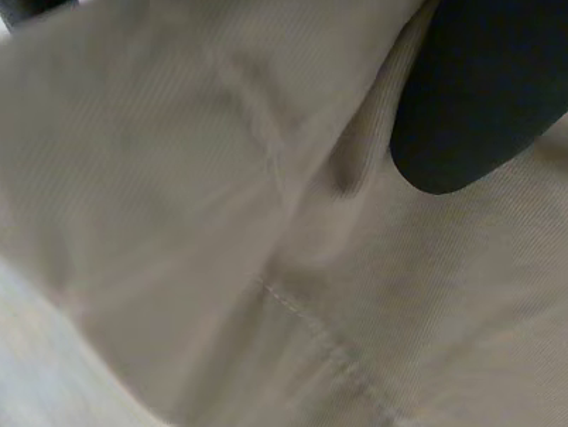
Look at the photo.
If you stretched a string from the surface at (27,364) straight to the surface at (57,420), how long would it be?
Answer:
Approx. 2.8 in
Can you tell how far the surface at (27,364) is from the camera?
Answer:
Approx. 23.8 in
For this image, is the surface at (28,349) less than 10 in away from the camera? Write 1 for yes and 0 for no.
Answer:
0
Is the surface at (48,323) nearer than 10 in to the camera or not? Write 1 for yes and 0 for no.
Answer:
0
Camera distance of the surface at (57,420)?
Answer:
Approx. 23.9 in
